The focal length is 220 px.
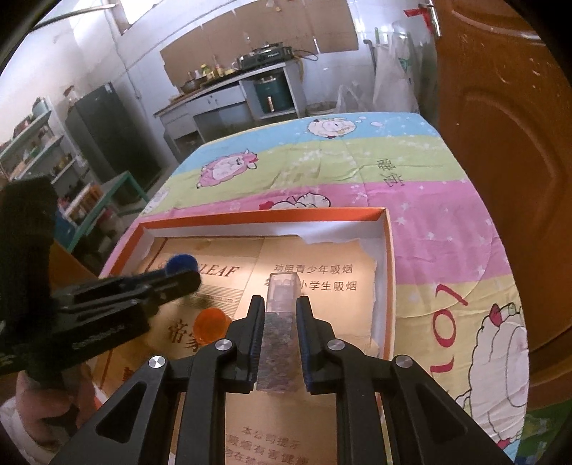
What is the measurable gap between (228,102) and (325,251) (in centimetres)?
159.8

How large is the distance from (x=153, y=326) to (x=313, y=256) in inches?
6.53

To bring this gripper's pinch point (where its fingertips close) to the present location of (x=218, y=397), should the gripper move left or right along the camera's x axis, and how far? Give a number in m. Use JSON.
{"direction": "left", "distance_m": 0.021}

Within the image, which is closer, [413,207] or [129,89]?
[413,207]

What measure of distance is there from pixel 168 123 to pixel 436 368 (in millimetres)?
2117

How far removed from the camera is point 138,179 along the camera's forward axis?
2.163 metres

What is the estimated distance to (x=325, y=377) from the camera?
0.067m

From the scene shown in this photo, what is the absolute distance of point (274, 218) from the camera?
0.192m

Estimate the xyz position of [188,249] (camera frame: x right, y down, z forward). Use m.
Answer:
(-0.108, 0.006, 0.237)

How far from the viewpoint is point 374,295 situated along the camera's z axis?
5.60 inches

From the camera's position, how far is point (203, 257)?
220mm

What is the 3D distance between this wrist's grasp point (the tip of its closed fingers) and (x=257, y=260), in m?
0.074

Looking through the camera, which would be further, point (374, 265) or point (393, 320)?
point (374, 265)

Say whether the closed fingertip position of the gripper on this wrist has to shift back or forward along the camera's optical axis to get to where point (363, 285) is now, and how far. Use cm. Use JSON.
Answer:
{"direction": "forward", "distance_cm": 2.1}

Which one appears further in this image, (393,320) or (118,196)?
(118,196)

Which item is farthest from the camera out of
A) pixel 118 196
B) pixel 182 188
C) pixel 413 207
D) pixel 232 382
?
pixel 118 196

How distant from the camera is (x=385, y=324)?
114 mm

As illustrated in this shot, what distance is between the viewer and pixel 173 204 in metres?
0.332

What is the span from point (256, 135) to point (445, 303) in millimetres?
443

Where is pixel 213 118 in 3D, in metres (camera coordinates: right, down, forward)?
(-0.605, -1.116, 1.650)

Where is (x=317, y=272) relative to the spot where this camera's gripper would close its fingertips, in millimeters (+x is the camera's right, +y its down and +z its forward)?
(26, -15, 40)

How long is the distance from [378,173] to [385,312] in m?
0.176

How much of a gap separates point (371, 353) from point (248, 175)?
279 millimetres

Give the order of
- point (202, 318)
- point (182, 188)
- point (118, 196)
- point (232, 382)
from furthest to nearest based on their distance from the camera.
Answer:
point (118, 196) → point (182, 188) → point (202, 318) → point (232, 382)

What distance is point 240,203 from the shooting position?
10.59 inches

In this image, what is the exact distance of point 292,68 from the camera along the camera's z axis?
1160 millimetres

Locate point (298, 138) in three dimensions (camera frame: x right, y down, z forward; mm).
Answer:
(28, -182, 348)
